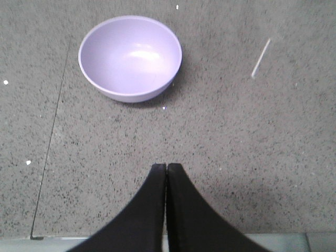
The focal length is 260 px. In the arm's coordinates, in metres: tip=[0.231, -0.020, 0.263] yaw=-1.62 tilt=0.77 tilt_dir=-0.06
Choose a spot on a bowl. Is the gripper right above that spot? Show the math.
Bowl: at (130, 58)
Where the gripper would land: (161, 209)
Gap right in the picture ≈ -0.050 m
Gap up in the picture ≈ 0.212 m
Picture right, in the arm's axes = (cos(yaw), sin(yaw)) = (cos(-1.62), sin(-1.62)) = (-0.049, -0.999)
Picture up, in the arm's axes = (-sin(yaw), cos(yaw)) = (0.999, -0.049)
Move = gap right * picture right + gap up * picture up = -0.050 * (-0.049, -0.999) + 0.212 * (0.999, -0.049) = (0.214, 0.040) m
New position = tip + move = (0.231, -0.020) + (0.214, 0.040) = (0.445, 0.020) m
Length of the move = sqrt(0.214^2 + 0.040^2) = 0.218 m
Lined up (within 0.02 m)? 0.218 >= 0.02, so no
